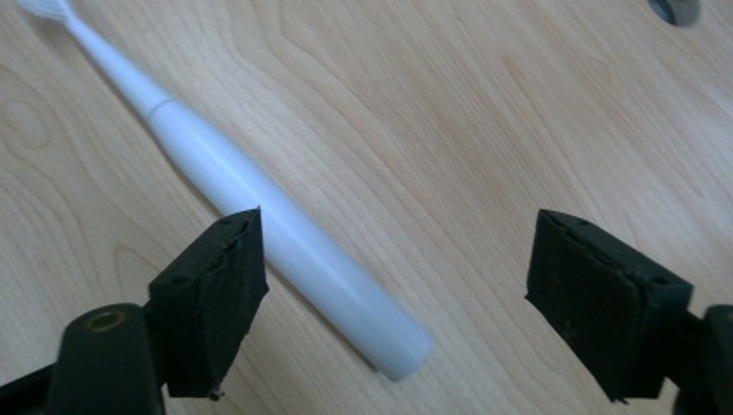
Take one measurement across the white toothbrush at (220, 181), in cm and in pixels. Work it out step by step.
Actual size ≈ 2.4 cm
Opposite edges: (205, 197), (246, 156)
Size in the image = sqrt((246 - 205)^2 + (197 - 156)^2) = 58 px
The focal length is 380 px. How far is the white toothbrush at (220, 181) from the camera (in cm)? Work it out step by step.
Depth = focal length * actual size / size in the image = 380 * 2.4 / 58 = 15.7 cm
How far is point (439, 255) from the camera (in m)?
0.186
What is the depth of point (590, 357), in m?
0.075
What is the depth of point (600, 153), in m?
0.223
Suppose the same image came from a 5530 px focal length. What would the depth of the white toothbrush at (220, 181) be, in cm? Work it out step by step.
Depth = focal length * actual size / size in the image = 5530 * 2.4 / 58 = 228.8 cm
